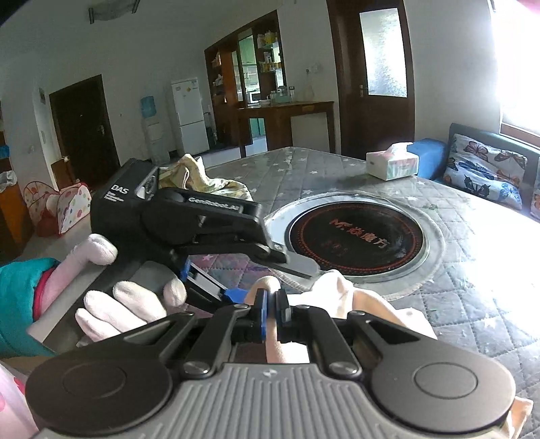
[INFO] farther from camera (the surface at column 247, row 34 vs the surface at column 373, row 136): surface at column 247, row 34
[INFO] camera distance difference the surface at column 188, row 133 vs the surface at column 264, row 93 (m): 0.6
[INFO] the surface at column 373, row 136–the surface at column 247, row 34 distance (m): 2.6
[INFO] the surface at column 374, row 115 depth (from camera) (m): 2.2
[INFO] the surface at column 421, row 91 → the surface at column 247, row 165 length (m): 1.8
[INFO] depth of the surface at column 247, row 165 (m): 0.8
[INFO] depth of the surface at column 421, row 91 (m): 1.6
